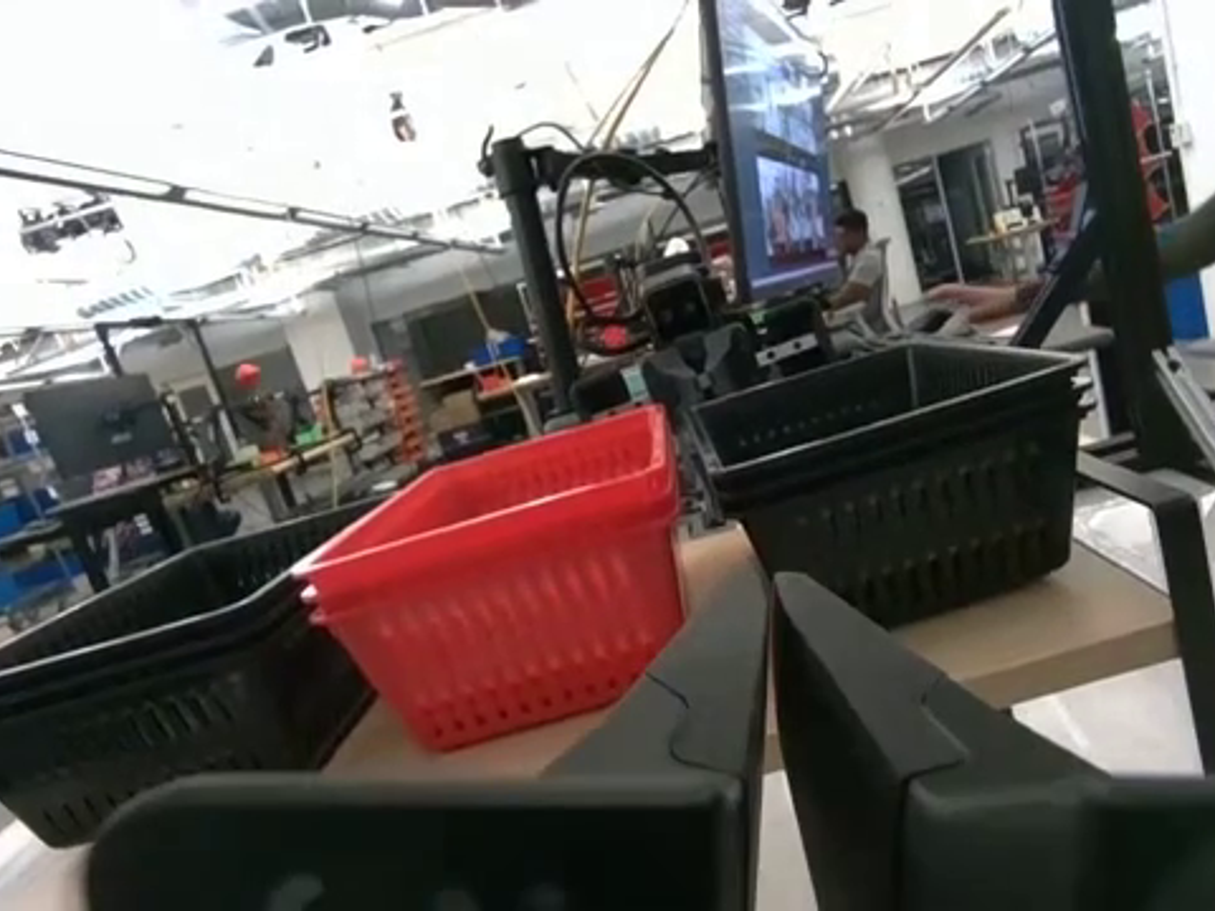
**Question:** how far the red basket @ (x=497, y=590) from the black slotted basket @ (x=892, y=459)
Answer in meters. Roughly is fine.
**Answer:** 0.13 meters

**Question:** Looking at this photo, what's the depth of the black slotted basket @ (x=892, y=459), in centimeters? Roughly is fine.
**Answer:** 26 centimeters

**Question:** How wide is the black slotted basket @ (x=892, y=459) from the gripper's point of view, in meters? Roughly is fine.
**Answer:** 0.11 meters

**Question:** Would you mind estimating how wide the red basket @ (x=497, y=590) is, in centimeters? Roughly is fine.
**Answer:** 11 centimeters

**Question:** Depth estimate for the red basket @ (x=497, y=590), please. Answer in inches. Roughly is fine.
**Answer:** 10 inches

